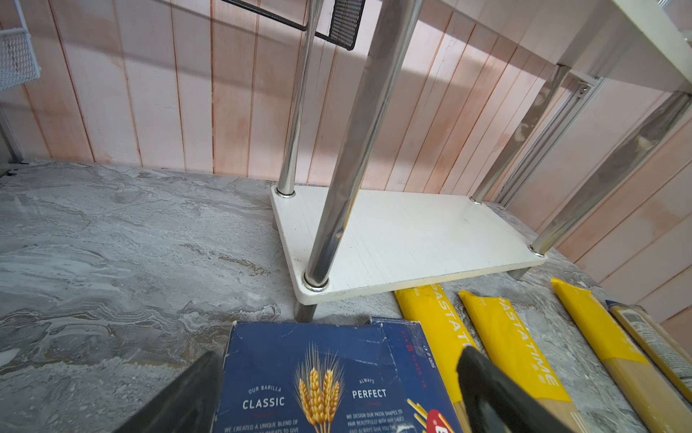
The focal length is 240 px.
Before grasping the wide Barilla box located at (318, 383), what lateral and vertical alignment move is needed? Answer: left: 1.7 cm, down: 9.4 cm
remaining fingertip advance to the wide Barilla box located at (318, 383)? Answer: around 4.7 cm
